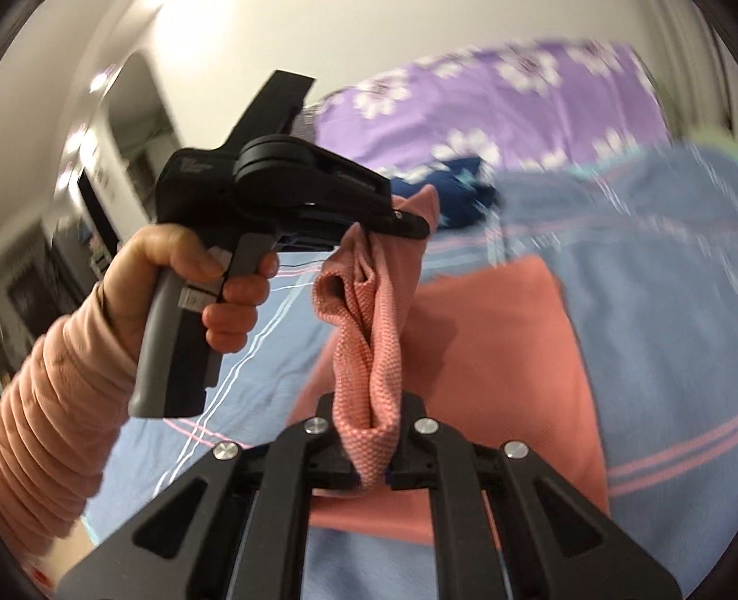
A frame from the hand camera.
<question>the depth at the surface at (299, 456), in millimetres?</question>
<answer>68</answer>
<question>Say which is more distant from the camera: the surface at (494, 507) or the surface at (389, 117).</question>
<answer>surface at (389, 117)</answer>
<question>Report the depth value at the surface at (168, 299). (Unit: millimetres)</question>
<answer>113</answer>
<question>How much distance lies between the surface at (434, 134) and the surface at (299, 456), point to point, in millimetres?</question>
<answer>1049</answer>
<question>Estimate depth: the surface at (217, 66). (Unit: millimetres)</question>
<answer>1092</answer>
